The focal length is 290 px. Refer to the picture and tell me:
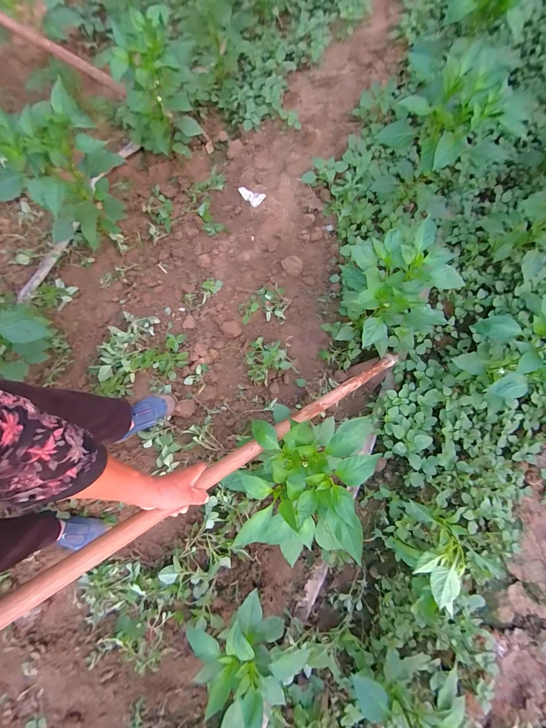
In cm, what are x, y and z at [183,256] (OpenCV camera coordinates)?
(-32.5, -39.0, 106.9)

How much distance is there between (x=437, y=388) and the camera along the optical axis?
0.970 metres

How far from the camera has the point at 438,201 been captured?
107.3 centimetres

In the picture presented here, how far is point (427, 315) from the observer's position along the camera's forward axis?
76.3 cm

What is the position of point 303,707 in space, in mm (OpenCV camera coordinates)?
(88, 977, 838)

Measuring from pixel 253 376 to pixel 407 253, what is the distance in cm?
55.8

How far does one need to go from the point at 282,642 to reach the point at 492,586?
668mm

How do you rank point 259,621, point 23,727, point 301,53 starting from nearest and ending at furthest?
point 259,621 → point 23,727 → point 301,53

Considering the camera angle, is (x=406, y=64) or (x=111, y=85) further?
(x=406, y=64)

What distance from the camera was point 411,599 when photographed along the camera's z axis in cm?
82.7

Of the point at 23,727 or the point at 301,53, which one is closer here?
the point at 23,727

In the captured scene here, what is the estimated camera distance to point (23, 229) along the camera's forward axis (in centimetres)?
116.0

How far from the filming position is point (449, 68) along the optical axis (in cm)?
78.2

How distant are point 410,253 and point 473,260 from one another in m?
0.574

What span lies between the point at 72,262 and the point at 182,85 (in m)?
0.833

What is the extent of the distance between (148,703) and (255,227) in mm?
1523

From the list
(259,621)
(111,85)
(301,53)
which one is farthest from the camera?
(301,53)

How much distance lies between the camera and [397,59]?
4.256ft

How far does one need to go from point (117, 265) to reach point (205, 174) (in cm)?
50.2

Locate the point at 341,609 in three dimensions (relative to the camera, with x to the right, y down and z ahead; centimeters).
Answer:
(20.7, 74.7, 89.4)

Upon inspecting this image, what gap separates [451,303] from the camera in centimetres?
112.8

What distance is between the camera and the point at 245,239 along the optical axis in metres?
1.073

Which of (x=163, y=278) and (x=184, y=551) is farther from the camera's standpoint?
(x=163, y=278)
